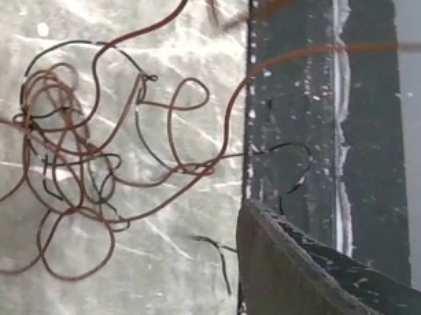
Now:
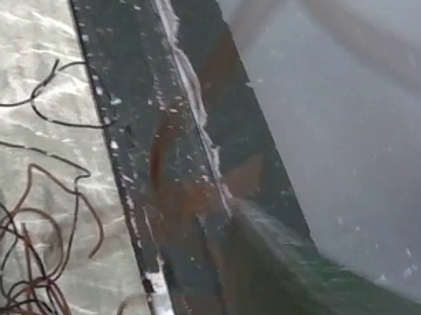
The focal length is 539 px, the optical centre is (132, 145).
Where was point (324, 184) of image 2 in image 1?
out of view
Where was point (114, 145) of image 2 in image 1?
[252, 115]
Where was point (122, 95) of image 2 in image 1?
[273, 69]
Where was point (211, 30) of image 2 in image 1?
[379, 31]
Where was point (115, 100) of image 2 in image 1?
[266, 72]
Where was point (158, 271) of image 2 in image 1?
hidden
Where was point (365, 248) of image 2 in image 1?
out of view
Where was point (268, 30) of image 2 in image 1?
out of view
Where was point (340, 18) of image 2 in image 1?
out of view
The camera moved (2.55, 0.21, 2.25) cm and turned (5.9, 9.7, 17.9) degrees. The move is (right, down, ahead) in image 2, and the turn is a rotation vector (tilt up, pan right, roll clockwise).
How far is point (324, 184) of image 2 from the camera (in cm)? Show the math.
In image 1: out of view, so can't triangulate
Depth ~ 36.9 cm
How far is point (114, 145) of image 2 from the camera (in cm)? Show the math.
In image 1: (252, 115)
Lens distortion: small
Corrected for the turn = (252, 115) rotated by (-5.9, -9.7, -17.9) degrees = (154, 149)
Disparity in x = 154 - 114 = 40 px
Pixels from centre = 154 - 132 = 22 px
Depth = (focal length * move right - pixels from centre * move ahead) / disparity = (539 * 2.55 - 22 * 2.25) / 40 = (1374.45 - 49.5) / 40 = 1324.95 / 40 = 33.1 cm
